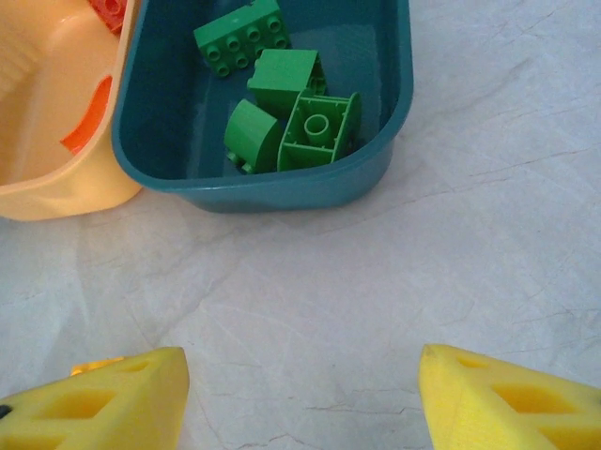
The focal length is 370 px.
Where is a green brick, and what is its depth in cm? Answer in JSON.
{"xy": [285, 72], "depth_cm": 23.1}
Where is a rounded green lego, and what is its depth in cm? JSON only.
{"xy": [254, 131], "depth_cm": 22.5}
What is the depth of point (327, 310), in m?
0.208
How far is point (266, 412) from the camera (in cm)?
19.7
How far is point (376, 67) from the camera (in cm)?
25.3
